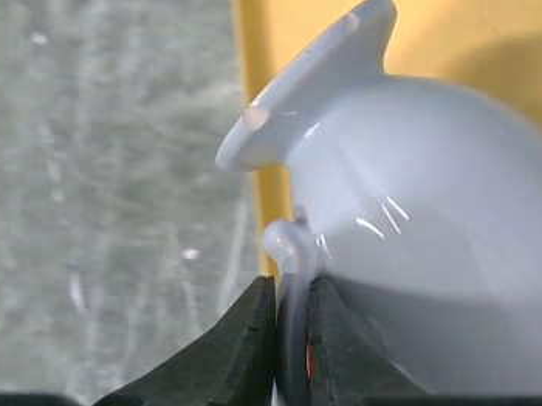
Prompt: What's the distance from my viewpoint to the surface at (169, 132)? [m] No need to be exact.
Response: 0.30

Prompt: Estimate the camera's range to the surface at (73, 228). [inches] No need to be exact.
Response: 13

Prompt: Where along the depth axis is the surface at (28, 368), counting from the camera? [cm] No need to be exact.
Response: 38

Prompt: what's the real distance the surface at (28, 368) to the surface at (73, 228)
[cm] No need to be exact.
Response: 11

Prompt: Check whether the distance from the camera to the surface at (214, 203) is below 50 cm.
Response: Yes.

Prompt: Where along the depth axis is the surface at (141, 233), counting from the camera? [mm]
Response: 317

